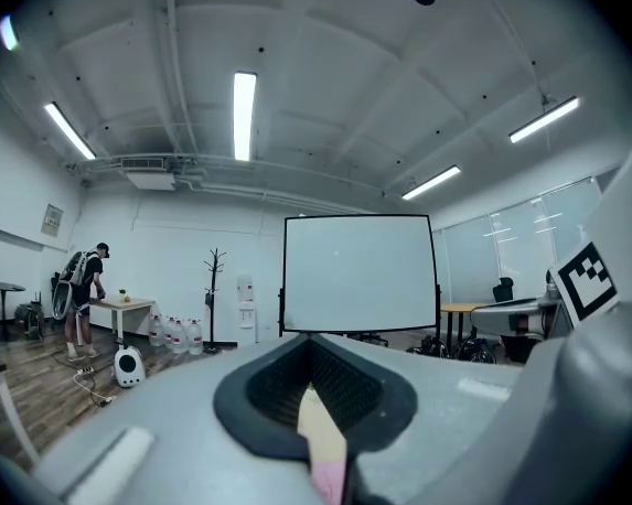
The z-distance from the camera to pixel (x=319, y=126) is 95.5 inches.
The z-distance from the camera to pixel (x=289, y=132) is 99.2 inches.
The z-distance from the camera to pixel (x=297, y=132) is 99.6 inches.
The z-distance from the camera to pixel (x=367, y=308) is 45.3 inches.
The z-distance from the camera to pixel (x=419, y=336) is 121.3 inches.
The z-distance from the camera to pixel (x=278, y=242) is 126.0 inches.
